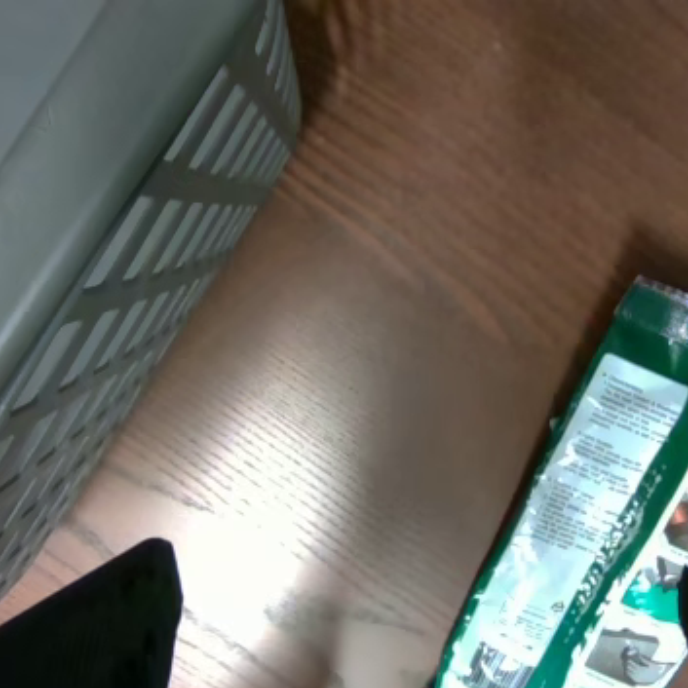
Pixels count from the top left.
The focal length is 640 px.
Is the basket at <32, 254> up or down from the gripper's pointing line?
Move up.
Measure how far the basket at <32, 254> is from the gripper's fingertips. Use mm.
110 mm in a straight line.
